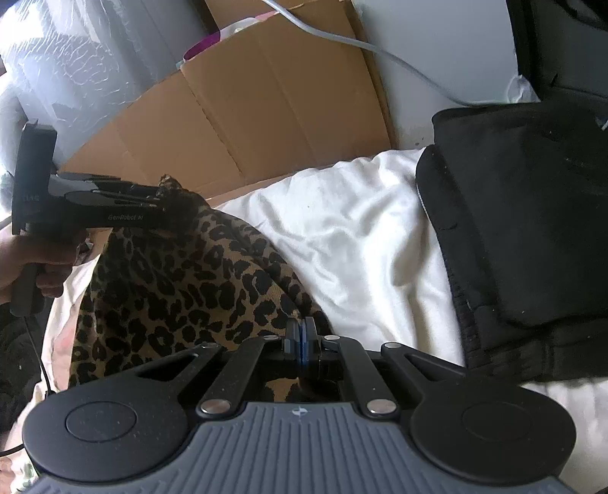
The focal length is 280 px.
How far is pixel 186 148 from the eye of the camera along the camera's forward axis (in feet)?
1.331

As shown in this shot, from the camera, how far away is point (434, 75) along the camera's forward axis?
10.09 inches

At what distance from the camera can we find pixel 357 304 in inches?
7.61

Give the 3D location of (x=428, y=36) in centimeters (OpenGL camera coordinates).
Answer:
(14.7, 25.5, -22.4)

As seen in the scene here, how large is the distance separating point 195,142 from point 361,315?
0.365m

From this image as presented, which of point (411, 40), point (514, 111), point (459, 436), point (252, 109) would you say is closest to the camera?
point (459, 436)

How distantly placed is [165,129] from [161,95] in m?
0.058

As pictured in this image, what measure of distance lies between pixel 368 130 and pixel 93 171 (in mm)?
577

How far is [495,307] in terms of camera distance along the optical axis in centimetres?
13.1

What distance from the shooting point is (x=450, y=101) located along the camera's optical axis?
271mm

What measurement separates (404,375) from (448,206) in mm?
167

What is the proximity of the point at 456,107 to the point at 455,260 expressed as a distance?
0.224m

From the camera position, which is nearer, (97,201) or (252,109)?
(97,201)

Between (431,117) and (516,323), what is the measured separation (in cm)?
28.2

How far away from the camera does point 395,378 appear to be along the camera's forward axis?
0.075m

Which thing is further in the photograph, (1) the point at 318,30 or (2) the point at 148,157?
(2) the point at 148,157

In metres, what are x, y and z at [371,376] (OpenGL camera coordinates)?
(0.019, -0.033, -0.072)

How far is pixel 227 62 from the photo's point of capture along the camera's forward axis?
11.11 inches

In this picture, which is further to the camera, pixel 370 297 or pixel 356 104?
pixel 356 104

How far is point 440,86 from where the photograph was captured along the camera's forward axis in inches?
10.21

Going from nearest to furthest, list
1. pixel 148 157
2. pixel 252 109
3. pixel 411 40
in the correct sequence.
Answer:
1. pixel 411 40
2. pixel 252 109
3. pixel 148 157

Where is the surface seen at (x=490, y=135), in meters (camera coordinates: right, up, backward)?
(0.164, 0.106, -0.188)

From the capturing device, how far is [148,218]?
22.0 cm
